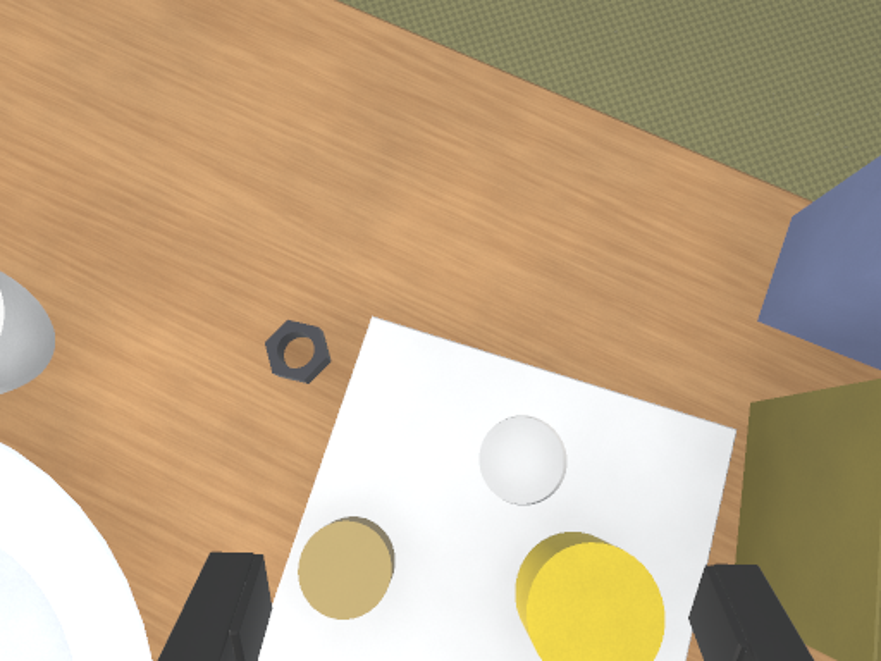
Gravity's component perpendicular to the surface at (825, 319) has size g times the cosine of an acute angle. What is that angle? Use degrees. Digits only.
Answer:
90
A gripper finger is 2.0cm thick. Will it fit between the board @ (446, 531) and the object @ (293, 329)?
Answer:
No
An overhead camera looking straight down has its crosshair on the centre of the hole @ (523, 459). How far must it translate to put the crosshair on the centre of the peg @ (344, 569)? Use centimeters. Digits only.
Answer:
6.4
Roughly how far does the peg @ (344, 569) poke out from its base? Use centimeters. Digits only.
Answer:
1.5
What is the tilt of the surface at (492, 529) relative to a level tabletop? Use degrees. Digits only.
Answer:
0
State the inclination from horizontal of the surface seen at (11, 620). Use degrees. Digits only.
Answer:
0
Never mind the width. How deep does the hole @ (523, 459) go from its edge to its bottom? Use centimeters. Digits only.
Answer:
0.6
